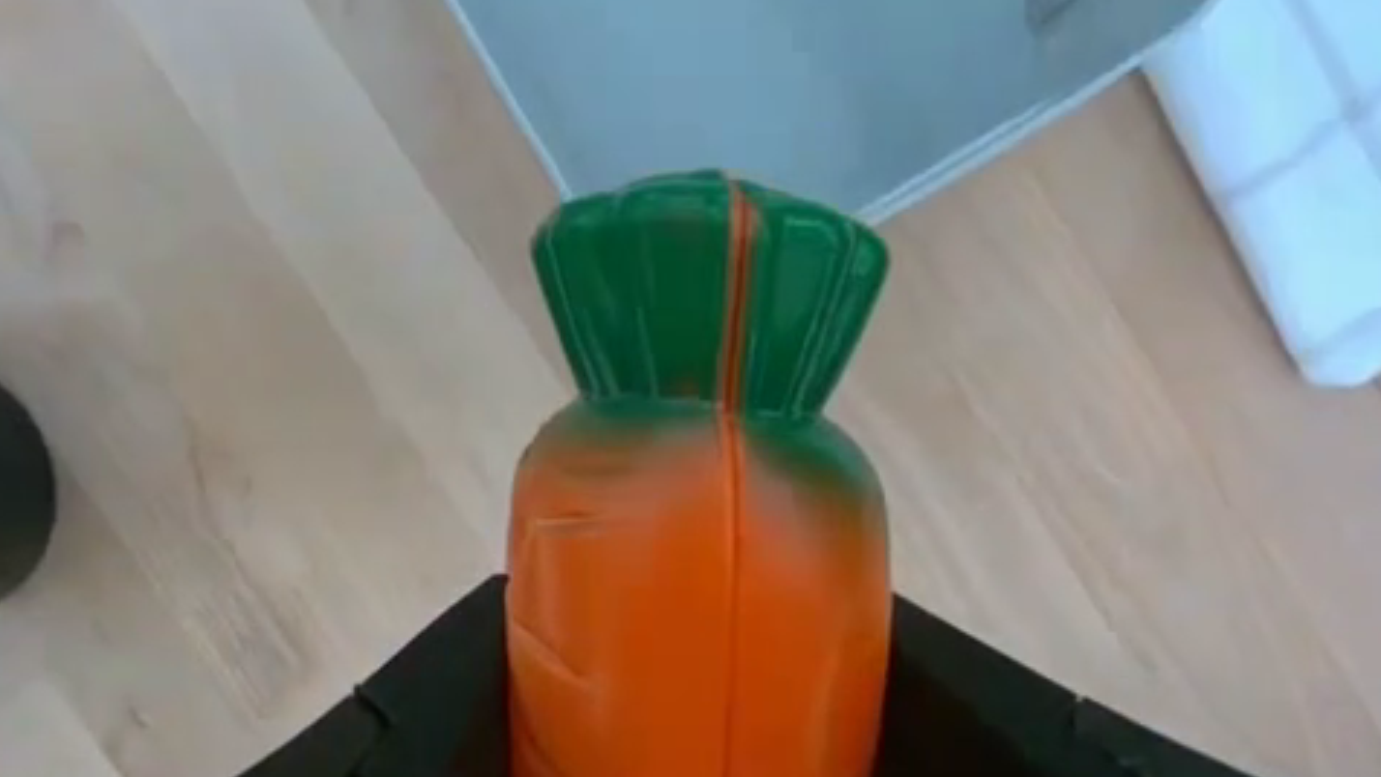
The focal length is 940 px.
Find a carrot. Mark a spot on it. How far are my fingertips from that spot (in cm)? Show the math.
Where the fingertips would meet: pixel (701, 631), depth ≈ 11.0 cm
Carrot: pixel (700, 633), depth ≈ 7.8 cm
Forward = object depth − fingertip depth = 7.8 − 11.0 = -3.2 cm
Right of the fingertips ≈ -0.3 cm
Down from the fingertips ≈ -0.5 cm
Straight-line distance = √(forward² + right² + down²) = √((-3.2)² + (-0.3)² + (-0.5)²) = 3.3 cm
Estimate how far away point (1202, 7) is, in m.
0.176
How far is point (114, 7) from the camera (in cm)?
27.1
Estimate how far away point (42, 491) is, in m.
0.282
